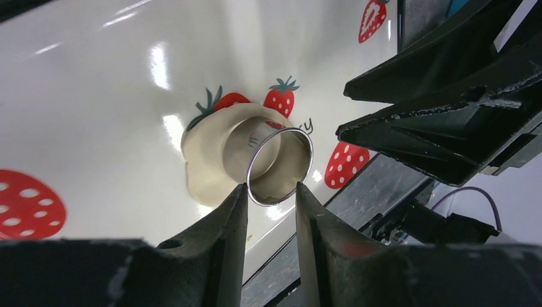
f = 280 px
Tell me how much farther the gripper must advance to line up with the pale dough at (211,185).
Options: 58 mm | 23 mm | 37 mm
37 mm
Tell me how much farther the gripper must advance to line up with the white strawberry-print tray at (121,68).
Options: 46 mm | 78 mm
46 mm
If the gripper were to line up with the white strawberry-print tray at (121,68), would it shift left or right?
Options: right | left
left
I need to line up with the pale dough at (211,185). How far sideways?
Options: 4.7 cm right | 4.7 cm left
4.7 cm left
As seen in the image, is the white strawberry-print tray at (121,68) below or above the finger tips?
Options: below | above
above
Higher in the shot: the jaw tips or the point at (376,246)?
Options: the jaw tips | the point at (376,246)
the jaw tips
